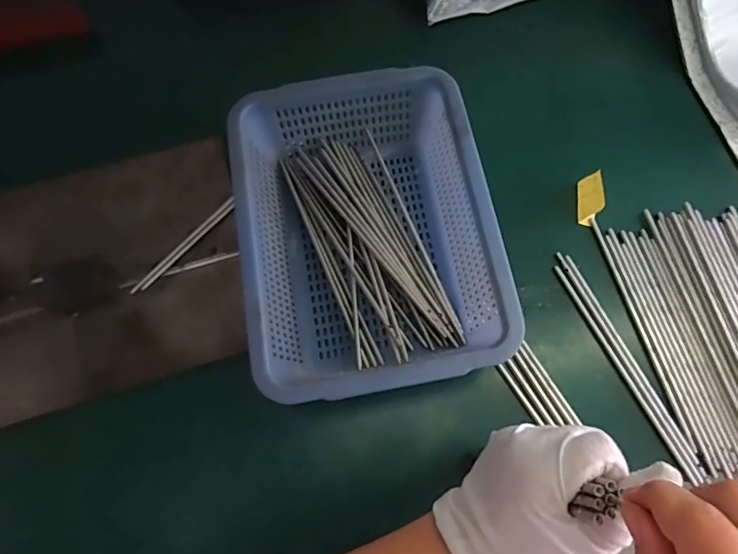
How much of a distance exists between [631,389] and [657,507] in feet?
1.04

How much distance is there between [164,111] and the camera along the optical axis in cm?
91.5

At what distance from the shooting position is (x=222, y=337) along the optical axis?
47.8 centimetres

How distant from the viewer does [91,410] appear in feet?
1.57

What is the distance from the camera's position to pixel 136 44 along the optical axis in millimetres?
811

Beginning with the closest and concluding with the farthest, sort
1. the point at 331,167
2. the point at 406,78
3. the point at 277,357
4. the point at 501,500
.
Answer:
the point at 501,500 < the point at 277,357 < the point at 406,78 < the point at 331,167

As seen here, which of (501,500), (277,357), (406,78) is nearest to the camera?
(501,500)

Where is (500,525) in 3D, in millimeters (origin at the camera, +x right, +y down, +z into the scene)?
(69, 131, 255)

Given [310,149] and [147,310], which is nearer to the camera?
[147,310]

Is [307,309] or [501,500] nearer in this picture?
[501,500]

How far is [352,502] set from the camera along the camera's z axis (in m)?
0.47

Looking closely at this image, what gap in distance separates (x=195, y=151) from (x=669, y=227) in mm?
523

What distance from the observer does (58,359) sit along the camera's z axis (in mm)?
481

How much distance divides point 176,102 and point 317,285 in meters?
0.63

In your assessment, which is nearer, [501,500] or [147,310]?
[501,500]

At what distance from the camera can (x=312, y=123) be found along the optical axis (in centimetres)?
51.6

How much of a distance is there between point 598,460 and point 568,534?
0.129ft

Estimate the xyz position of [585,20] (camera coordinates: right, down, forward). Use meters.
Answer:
(0.302, -0.357, 0.669)

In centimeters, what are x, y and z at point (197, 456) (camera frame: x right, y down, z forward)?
(-16.8, 17.6, 48.8)

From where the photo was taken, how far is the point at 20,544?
0.47 metres

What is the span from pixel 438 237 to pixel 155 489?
37.9 centimetres

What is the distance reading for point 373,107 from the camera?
51.2cm

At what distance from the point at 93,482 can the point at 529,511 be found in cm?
43.2
